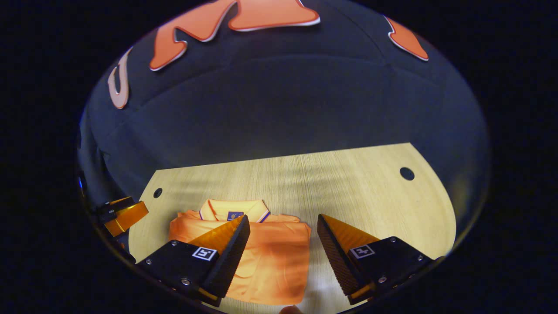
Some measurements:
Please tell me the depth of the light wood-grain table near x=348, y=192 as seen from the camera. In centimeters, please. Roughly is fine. ~28 cm
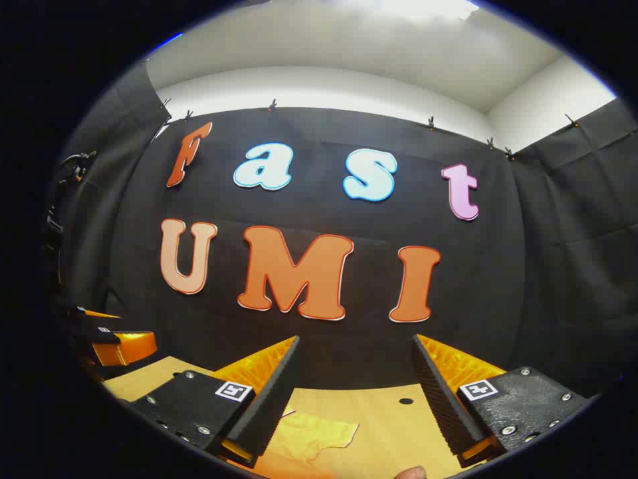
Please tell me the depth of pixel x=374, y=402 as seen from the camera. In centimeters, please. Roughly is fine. ~48 cm
